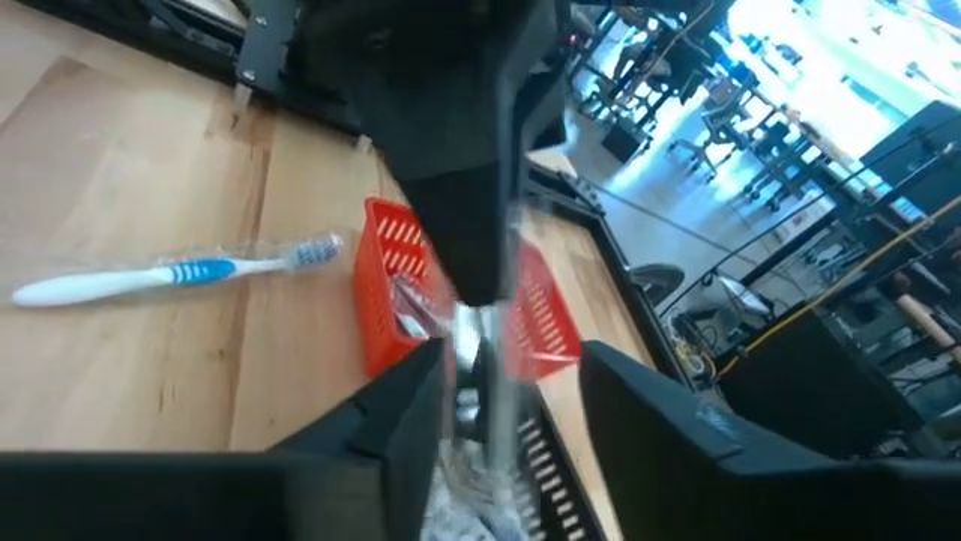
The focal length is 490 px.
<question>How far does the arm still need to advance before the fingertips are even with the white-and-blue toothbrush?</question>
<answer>11.3cm</answer>
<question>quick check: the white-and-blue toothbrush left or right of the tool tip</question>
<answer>left</answer>
